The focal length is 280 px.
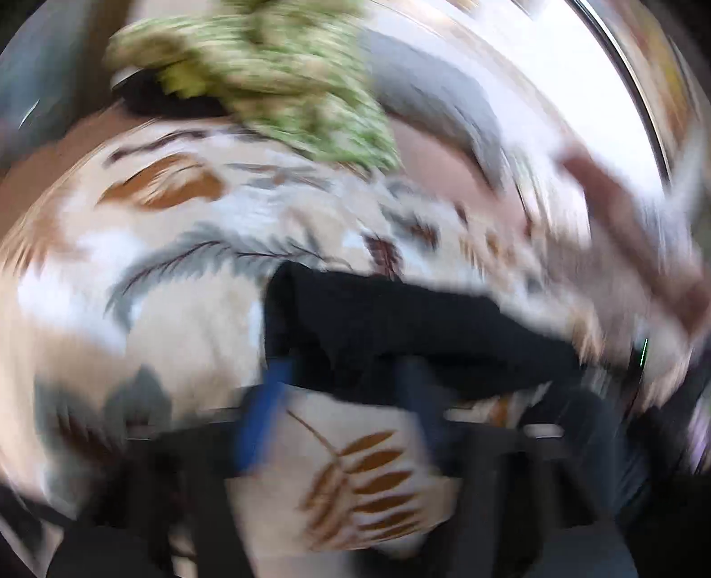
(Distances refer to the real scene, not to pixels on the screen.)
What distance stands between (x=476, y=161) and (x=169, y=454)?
88.5cm

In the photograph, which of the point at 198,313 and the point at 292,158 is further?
the point at 292,158

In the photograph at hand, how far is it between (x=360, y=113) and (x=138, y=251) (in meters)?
0.503

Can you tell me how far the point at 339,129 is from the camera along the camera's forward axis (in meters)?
0.457

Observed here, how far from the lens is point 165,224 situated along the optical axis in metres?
0.204

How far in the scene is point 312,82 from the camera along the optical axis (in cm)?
37.3

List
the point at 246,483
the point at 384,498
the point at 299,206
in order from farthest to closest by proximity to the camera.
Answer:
the point at 299,206 > the point at 384,498 > the point at 246,483

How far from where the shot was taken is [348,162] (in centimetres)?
51.0

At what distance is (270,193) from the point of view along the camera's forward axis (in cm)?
31.5

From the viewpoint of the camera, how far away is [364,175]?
51.2 centimetres

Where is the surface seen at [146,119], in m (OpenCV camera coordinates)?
(-0.369, -0.306, 0.316)

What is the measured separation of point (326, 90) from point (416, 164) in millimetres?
352

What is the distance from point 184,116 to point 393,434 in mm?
578

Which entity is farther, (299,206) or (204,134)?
(204,134)

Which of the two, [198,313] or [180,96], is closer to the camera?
[198,313]

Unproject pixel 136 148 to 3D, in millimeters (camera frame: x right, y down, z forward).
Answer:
(-309, -203, 263)

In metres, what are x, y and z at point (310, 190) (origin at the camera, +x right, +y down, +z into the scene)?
(-0.053, -0.118, 0.313)

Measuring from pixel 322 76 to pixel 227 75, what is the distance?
0.162 metres

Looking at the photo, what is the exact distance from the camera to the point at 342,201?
38.0cm

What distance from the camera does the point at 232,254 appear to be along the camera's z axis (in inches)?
8.61

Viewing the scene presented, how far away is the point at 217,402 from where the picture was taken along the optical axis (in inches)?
5.53

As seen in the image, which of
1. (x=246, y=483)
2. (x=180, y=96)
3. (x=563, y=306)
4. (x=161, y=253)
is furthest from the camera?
(x=563, y=306)

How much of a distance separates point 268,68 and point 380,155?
0.313 meters
